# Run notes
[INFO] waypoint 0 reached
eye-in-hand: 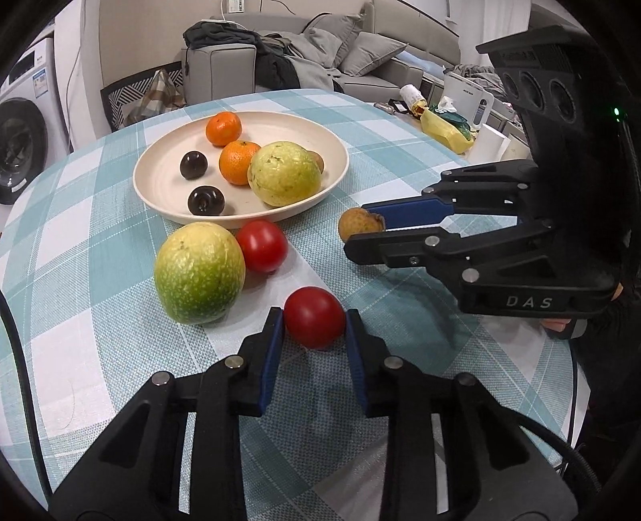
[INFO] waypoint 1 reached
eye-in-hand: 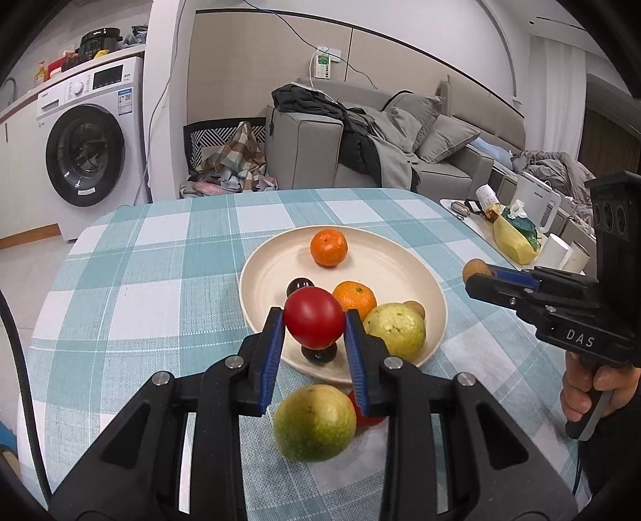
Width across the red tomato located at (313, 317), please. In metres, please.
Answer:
0.030 m
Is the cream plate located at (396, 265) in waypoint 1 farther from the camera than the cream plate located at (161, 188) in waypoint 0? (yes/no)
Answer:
yes
